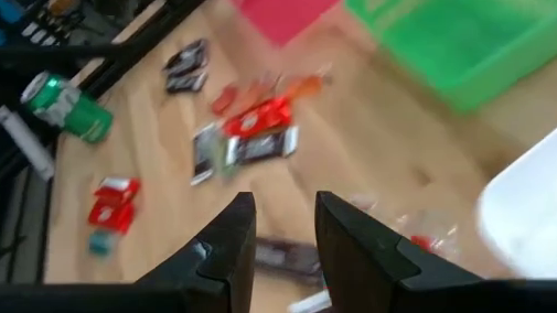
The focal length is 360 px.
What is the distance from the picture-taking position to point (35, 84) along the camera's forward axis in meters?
0.503

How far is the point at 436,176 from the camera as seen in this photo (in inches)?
10.39

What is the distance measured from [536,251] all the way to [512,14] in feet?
0.612

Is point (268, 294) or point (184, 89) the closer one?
point (268, 294)

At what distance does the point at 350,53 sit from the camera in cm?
37.1

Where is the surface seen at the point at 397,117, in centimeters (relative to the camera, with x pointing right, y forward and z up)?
(9.9, 30.5, 3.3)

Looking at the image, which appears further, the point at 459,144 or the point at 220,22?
the point at 220,22

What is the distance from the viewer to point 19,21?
59.52 inches

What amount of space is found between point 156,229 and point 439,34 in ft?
1.128

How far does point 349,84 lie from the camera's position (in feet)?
1.152

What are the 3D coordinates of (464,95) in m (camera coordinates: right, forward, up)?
(0.124, 0.244, 0.041)

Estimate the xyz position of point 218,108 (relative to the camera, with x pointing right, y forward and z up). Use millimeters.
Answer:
(-73, 438, 59)

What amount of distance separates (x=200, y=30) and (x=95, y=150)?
260mm

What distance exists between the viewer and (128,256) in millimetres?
398

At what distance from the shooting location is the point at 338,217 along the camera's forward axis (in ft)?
0.287

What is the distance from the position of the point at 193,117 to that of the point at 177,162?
0.066 metres

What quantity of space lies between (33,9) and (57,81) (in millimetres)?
1364

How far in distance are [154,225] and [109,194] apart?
0.332 feet

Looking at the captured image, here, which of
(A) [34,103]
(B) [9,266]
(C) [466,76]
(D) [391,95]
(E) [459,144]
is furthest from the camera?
(B) [9,266]

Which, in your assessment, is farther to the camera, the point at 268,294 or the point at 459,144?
the point at 268,294

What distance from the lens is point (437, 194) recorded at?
257 mm

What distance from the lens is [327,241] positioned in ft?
0.309

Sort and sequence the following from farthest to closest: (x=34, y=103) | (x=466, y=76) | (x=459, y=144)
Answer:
(x=34, y=103) → (x=459, y=144) → (x=466, y=76)
